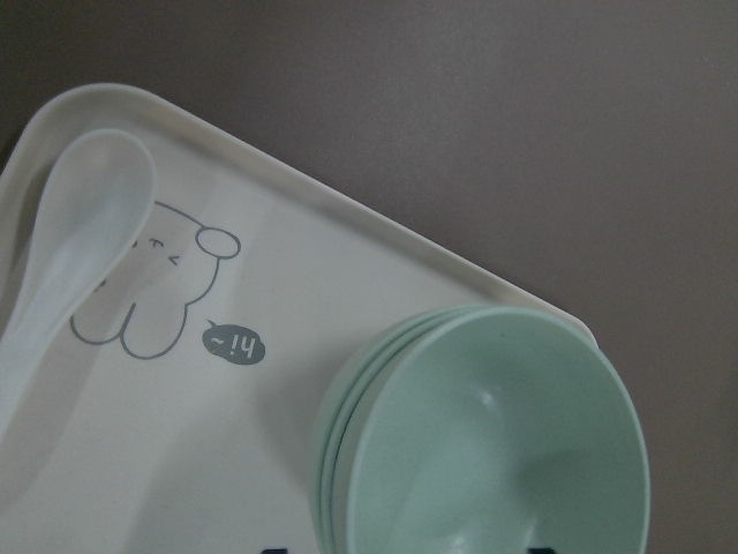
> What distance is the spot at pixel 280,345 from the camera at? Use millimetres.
250
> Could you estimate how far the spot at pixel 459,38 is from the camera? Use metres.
0.292
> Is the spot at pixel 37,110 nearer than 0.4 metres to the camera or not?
Yes
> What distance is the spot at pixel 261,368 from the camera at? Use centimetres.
24.7
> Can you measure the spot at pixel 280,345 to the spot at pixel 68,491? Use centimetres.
10.2
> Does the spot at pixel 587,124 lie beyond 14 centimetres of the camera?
Yes
